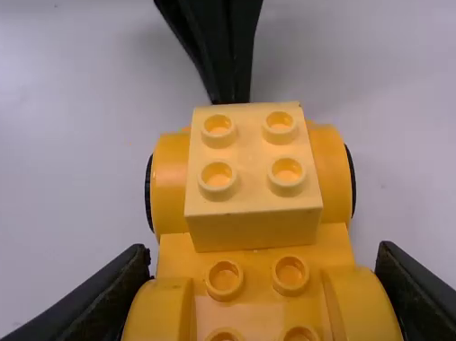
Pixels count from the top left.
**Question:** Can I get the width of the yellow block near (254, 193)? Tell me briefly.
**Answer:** A grasp on the yellow block near (254, 193) requires a jaw opening of about 3.1 cm.

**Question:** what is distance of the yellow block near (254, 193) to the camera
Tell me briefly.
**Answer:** In this image, the depth of the yellow block near (254, 193) is roughly 8.1 cm.

